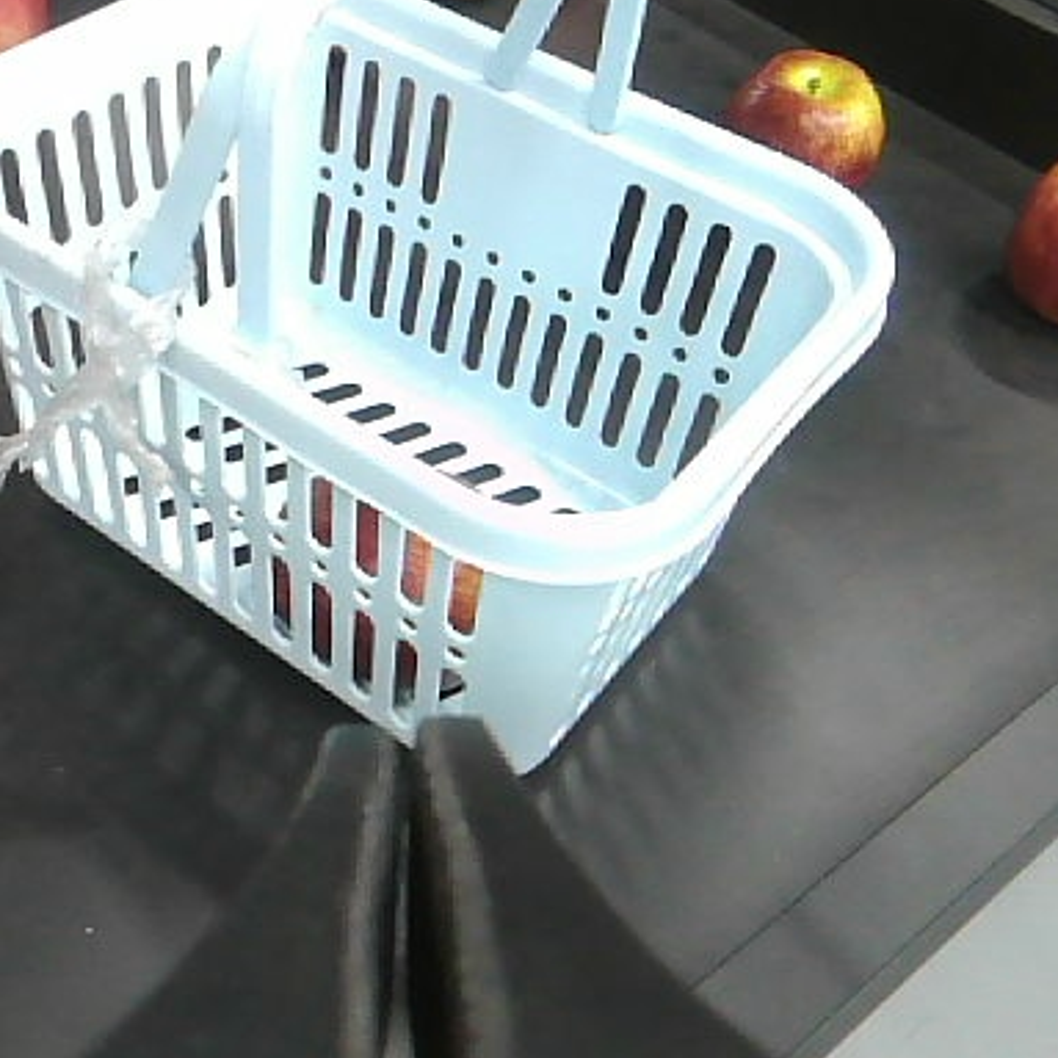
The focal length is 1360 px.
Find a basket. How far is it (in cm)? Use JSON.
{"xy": [484, 321], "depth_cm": 55.4}
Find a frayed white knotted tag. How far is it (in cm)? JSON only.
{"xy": [128, 335], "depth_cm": 35.0}
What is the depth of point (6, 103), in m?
0.440
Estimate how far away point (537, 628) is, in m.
0.368
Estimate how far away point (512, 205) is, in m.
0.493
